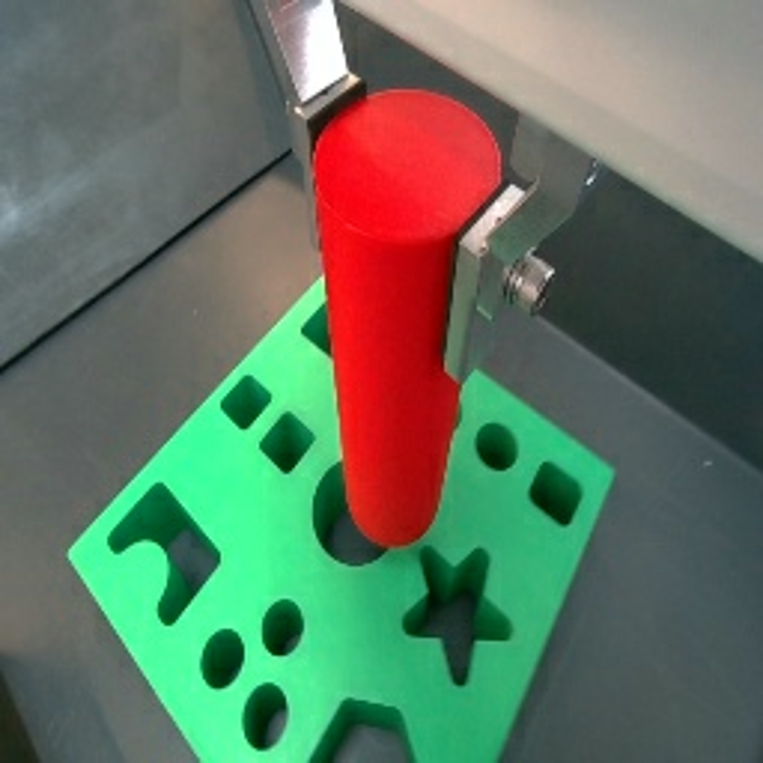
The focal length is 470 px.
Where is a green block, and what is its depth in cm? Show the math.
Location: (213, 609)
Edge pixels: (170, 439), (520, 697)
Size in the image = √((520 − 170)² + (697 − 439)²) = 435 px
Real size ≈ 22.9 cm
Distance = focal length × real size / size in the image = 470 × 22.9 / 435 = 24.7 cm
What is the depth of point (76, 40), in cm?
43.0
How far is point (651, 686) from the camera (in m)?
0.27
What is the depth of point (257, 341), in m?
0.40
